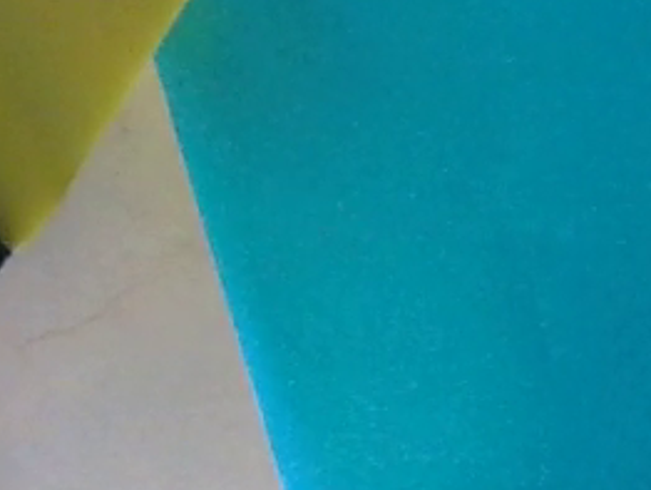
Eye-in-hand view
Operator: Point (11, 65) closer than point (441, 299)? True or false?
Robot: True.
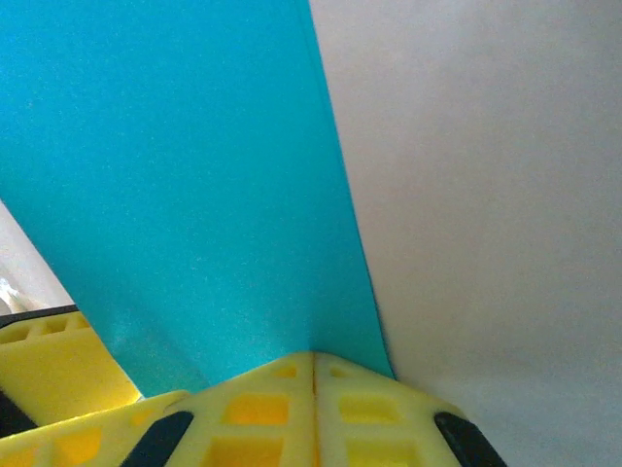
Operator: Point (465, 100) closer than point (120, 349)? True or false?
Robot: True.
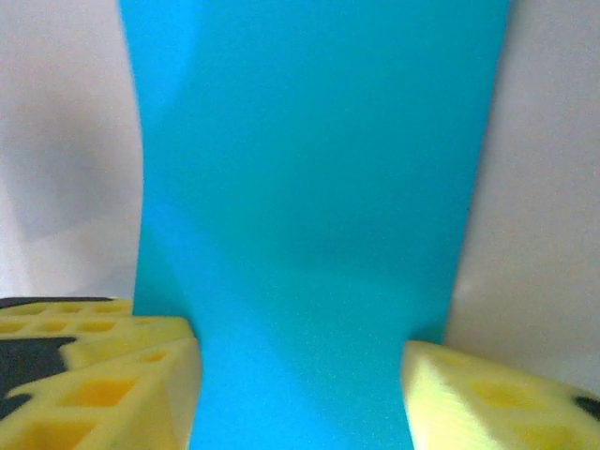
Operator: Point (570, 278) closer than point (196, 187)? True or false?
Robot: True.
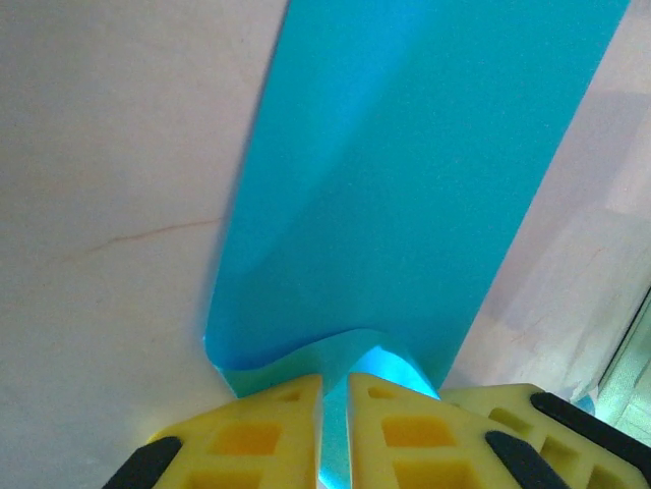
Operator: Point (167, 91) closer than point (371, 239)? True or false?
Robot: True.
